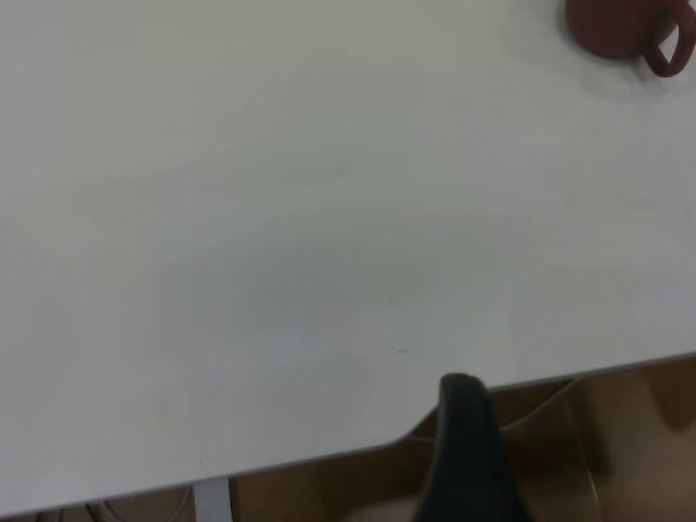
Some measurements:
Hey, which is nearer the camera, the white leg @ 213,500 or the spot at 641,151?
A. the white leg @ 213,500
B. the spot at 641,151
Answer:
B
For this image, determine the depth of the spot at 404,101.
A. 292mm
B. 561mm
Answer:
B
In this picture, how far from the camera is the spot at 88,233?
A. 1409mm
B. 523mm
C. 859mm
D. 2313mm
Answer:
B
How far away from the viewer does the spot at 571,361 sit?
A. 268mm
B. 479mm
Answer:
B
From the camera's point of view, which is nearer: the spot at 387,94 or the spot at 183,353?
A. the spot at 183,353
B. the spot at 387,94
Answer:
A
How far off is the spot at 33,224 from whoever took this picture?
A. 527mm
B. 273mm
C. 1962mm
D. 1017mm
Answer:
A
